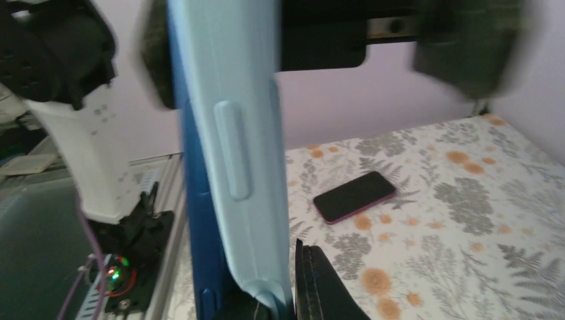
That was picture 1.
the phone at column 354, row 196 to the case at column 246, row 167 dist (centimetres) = 50.3
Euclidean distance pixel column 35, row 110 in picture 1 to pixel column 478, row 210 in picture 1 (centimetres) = 62.1
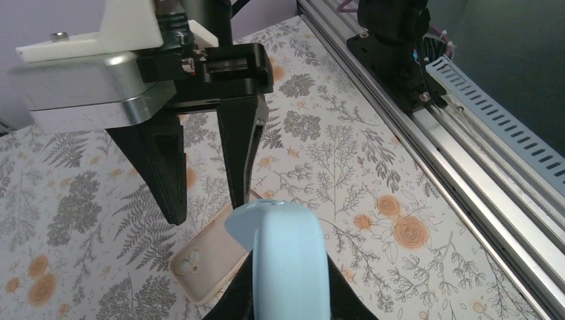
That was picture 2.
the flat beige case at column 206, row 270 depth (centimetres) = 36.6
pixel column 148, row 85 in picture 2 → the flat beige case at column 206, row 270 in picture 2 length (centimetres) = 31.3
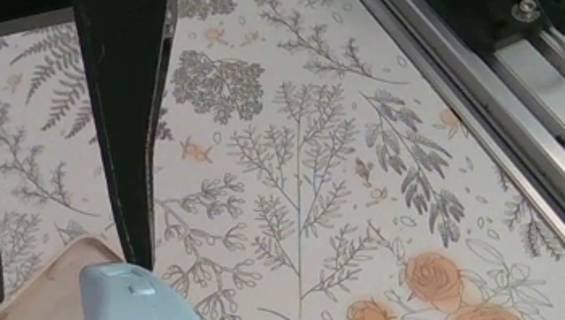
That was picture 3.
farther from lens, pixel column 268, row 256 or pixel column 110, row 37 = pixel column 268, row 256
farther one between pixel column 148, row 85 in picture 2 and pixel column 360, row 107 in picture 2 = pixel column 360, row 107 in picture 2
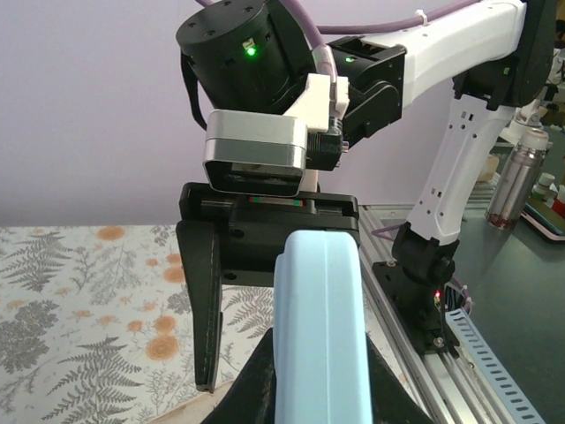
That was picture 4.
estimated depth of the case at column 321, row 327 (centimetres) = 7.1
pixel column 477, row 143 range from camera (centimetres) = 44.5
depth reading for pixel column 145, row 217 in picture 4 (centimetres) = 80.6
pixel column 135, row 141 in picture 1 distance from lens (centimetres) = 72.8
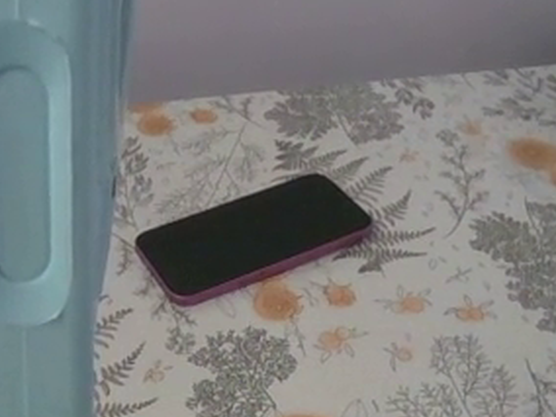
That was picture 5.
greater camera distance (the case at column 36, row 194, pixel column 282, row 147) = pixel column 282, row 147
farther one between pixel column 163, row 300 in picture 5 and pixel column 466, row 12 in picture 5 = pixel column 466, row 12 in picture 5
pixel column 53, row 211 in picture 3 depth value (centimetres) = 41.5
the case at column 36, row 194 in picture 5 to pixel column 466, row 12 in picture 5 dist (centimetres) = 74.9
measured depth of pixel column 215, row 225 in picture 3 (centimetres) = 40.4
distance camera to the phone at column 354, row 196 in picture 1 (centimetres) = 53.5
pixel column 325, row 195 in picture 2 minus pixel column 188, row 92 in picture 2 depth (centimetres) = 23.7
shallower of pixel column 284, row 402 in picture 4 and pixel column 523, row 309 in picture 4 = pixel column 284, row 402 in picture 4
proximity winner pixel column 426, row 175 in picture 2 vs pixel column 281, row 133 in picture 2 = pixel column 426, row 175 in picture 2
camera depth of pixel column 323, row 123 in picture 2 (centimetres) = 45.8
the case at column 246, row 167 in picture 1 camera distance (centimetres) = 5.6
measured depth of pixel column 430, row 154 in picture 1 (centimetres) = 59.7
